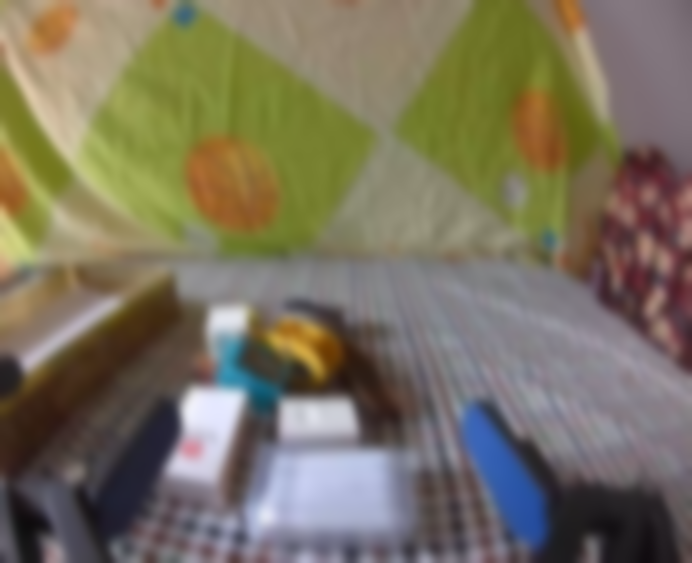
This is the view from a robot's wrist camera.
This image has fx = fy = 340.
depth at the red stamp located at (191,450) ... 14.7 cm
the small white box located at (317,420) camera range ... 18.6 cm
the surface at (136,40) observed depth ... 37.5 cm
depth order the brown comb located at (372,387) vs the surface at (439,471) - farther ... the brown comb located at (372,387)
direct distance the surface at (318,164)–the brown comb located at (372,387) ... 37.4 cm
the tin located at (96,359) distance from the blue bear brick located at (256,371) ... 14.3 cm
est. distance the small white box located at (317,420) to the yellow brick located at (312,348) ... 5.7 cm
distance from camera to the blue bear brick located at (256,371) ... 20.5 cm
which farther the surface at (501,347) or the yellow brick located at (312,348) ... the surface at (501,347)
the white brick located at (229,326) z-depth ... 23.5 cm
